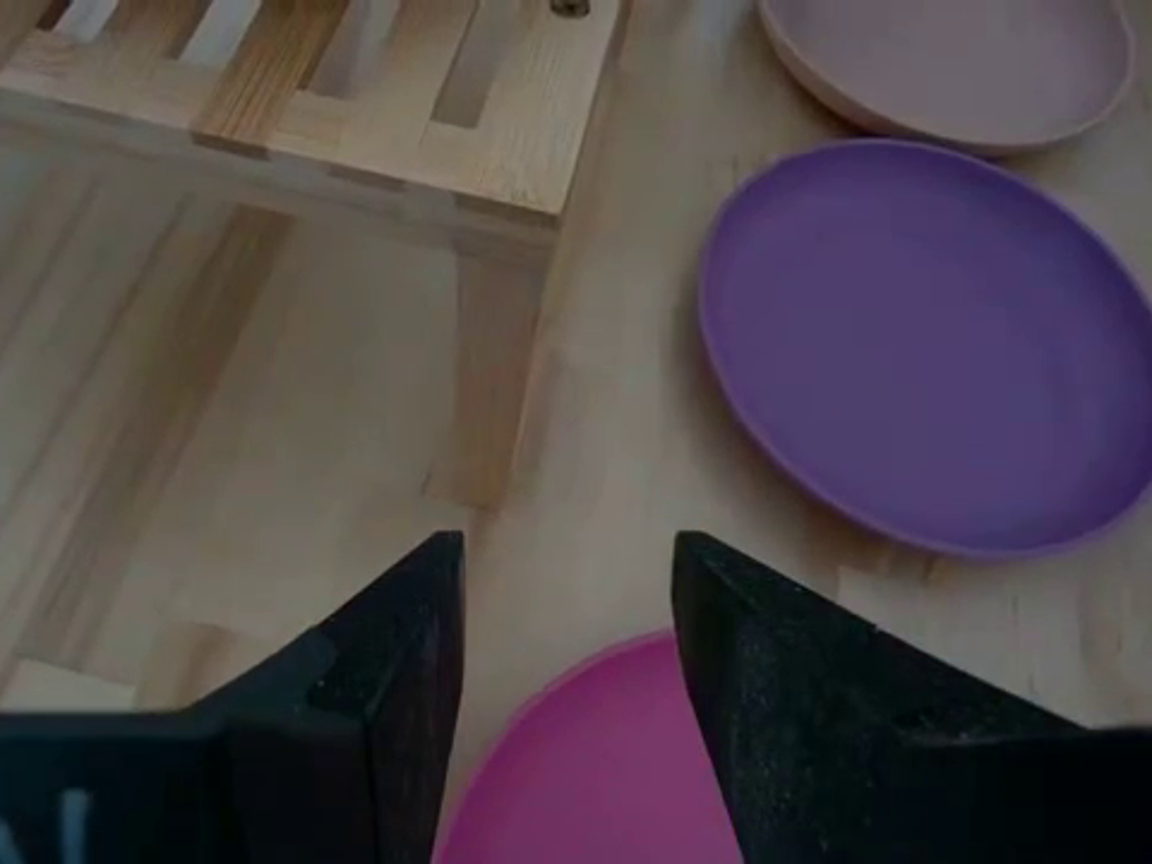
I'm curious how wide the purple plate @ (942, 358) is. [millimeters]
199 millimeters
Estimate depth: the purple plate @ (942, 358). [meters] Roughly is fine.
0.34 meters
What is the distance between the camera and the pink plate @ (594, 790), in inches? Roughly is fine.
10 inches
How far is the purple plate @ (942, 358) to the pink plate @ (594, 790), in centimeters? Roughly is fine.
23 centimeters
